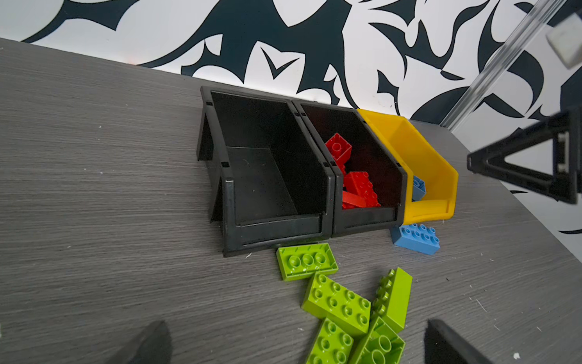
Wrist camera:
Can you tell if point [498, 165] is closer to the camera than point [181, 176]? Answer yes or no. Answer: yes
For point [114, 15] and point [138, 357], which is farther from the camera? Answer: point [114, 15]
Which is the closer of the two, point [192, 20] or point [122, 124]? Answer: point [122, 124]
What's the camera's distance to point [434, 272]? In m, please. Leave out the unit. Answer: 0.361
